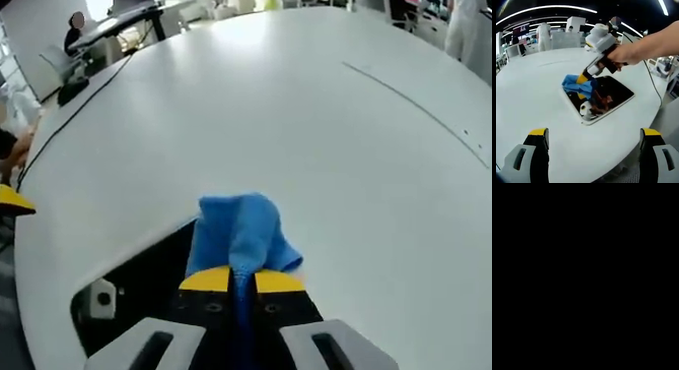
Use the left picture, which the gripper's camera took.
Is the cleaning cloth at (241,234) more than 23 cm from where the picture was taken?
No

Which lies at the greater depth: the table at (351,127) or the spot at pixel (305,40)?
The spot at pixel (305,40)

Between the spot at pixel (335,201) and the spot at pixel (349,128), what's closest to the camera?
The spot at pixel (335,201)

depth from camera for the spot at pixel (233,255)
~10.9 cm

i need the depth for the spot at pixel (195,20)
~359.1 cm

